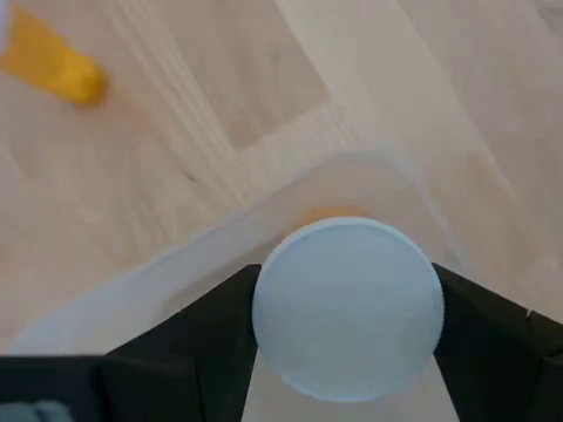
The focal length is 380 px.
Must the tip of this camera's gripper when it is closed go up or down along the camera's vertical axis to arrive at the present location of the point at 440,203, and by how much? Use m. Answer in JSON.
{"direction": "up", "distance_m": 0.022}

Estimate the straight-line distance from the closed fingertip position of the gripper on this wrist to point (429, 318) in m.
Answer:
0.031

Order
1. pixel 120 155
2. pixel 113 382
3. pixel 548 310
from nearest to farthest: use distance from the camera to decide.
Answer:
pixel 113 382, pixel 548 310, pixel 120 155

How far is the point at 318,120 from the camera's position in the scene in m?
0.163

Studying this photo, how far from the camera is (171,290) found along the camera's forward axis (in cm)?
16.8

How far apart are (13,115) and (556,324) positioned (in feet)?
0.727

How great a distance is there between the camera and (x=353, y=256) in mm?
82

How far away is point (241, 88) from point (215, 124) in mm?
20

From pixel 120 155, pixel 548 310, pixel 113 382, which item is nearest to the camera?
pixel 113 382

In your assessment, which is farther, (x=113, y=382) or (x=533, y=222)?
(x=533, y=222)

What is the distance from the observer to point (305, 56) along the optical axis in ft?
0.542

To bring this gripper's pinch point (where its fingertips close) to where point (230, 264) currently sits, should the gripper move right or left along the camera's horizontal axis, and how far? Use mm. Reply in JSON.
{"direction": "left", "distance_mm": 38}

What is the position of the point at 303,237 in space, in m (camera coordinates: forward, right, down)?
(0.083, 0.005, 0.006)

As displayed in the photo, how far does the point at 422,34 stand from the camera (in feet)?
0.520

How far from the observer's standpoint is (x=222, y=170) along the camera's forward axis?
0.168m

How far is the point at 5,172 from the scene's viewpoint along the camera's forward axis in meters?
0.183

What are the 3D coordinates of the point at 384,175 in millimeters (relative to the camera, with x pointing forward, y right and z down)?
(158, 43, -15)

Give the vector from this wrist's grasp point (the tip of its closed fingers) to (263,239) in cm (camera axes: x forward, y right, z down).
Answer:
(5.5, -2.4, -0.7)

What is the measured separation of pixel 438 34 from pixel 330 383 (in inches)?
5.76

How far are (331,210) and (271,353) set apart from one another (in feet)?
0.276

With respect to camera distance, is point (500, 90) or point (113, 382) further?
point (500, 90)

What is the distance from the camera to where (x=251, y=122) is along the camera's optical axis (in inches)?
6.58

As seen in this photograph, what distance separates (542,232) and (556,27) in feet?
0.281

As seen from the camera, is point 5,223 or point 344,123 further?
point 5,223

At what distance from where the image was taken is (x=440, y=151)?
155mm

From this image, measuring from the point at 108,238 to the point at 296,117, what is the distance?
3.91 inches

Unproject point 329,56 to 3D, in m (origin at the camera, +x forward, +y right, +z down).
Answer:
(0.164, 0.021, -0.067)
